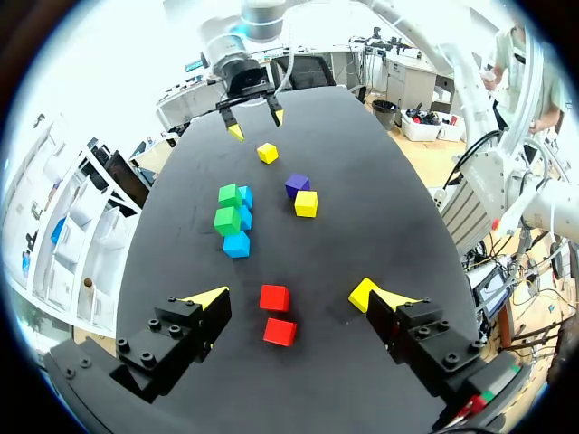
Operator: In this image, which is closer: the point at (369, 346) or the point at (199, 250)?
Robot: The point at (369, 346)
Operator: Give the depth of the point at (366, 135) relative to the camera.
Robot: 41.7 centimeters
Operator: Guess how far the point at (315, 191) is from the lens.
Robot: 33.9 centimeters
